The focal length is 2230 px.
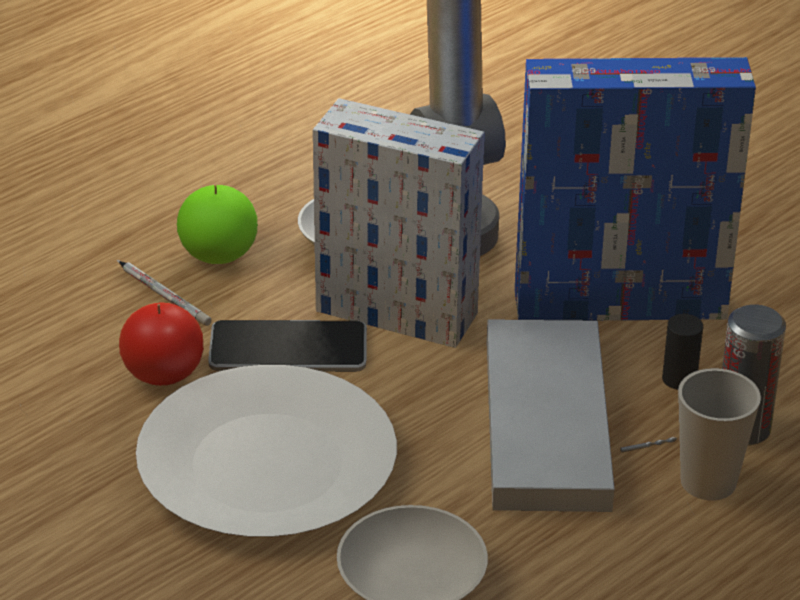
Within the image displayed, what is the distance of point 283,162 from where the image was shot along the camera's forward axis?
2.482m

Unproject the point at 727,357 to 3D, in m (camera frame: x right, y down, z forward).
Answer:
(0.303, 0.053, 2.059)

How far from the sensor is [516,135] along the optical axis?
253.0 cm

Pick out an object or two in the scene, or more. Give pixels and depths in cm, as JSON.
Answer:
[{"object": "plate", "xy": [266, 450], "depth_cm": 208.9}, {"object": "cylinder", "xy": [681, 349], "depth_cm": 214.1}]

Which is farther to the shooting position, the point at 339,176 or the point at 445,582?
the point at 339,176

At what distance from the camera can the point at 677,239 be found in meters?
2.198

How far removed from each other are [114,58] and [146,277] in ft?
1.498

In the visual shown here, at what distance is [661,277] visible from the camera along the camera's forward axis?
2226 millimetres

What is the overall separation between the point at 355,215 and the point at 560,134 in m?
0.217

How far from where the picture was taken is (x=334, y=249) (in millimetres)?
2208

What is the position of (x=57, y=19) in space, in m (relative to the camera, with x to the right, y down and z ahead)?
(-0.420, -0.344, 2.728)

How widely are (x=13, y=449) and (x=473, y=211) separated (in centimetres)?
49.5

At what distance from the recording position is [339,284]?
7.322 ft

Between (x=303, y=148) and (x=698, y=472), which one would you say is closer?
(x=698, y=472)

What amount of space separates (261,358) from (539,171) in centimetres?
32.9

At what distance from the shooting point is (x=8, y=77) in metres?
2.620

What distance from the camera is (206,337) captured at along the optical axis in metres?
2.231

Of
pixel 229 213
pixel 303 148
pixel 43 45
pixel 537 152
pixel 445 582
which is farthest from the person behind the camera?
pixel 43 45
